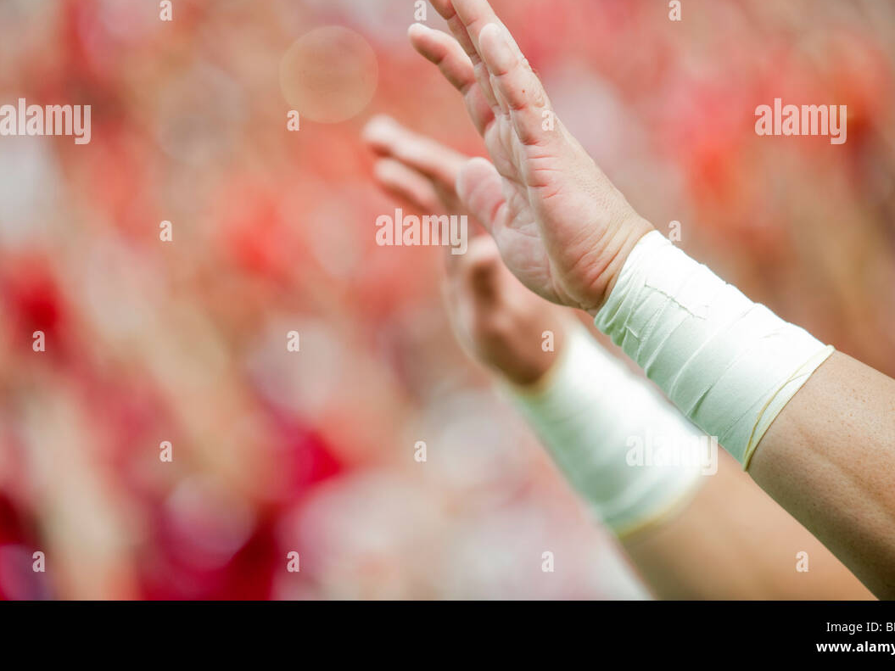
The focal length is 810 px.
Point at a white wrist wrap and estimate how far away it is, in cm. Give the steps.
Pixel: (707, 344)
Opposite edges: (623, 270), (781, 408)
Apparent span = sqrt((781 - 623)**2 + (408 - 270)**2) = 210 px
Actual span ~ 10.5 cm
Distance = focal length * actual span / apparent span = 810 * 10.5 / 210 = 40.5 cm
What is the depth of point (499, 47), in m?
0.393
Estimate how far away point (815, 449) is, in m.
0.369
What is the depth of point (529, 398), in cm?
57.4
